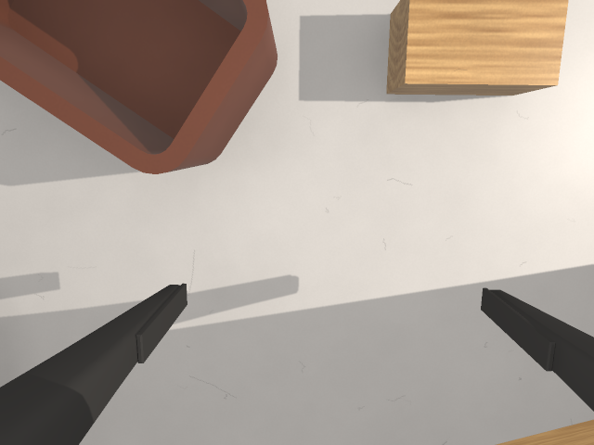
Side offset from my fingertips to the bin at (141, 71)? Probably 8.0cm left.
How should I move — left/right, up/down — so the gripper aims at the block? 5.1cm right and 8.6cm up in the gripper's own frame.
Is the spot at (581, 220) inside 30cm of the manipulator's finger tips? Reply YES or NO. YES.
